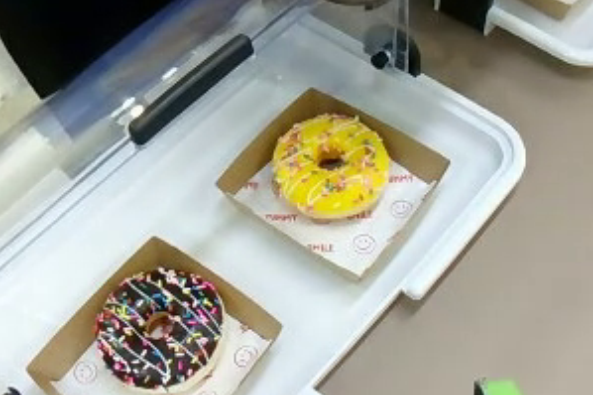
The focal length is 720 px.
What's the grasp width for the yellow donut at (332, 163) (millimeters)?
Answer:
93 mm wide.
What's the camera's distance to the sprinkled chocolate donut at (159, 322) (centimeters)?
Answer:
It's about 49.8 cm away.
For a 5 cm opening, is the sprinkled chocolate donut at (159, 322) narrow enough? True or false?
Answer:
false
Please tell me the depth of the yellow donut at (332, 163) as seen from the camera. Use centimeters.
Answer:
About 57.8 cm from the camera.
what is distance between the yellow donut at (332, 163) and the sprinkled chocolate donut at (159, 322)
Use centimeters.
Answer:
Around 19.1 cm.
